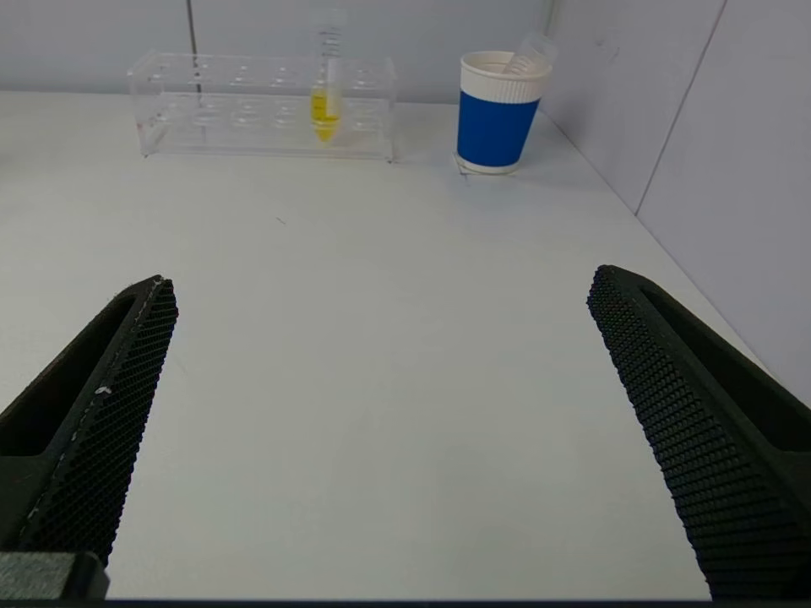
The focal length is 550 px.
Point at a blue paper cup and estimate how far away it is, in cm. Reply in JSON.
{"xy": [499, 95], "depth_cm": 45.4}
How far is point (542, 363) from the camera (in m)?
0.312
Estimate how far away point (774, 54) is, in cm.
31.4
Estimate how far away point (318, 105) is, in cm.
50.2
